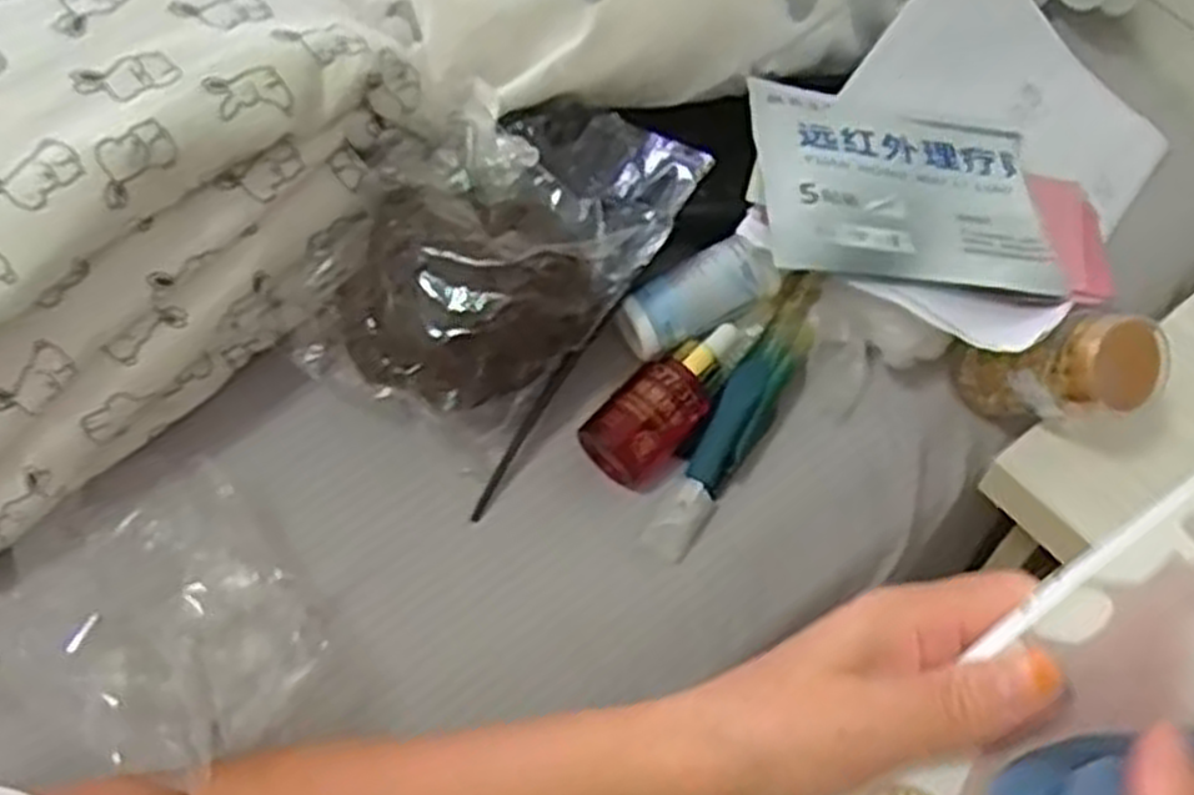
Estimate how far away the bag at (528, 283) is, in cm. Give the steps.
Opposite edges: (575, 100), (379, 403)
Physical size ≈ 16.3 cm
Size in the image = √((575 − 379)² + (403 − 100)²) = 361 px
Focal length ≈ 1000 px
Distance = focal length × physical size ÷ size in the image = 1000 × 16.3 ÷ 361 = 45.2 cm
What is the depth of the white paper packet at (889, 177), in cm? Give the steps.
Opposite edges: (752, 85), (1065, 296)
Physical size ≈ 17.7 cm
Size in the image = √((1065 − 752)² + (296 − 85)²) = 377 px
Distance = focal length × physical size ÷ size in the image = 1000 × 17.7 ÷ 377 = 46.9 cm
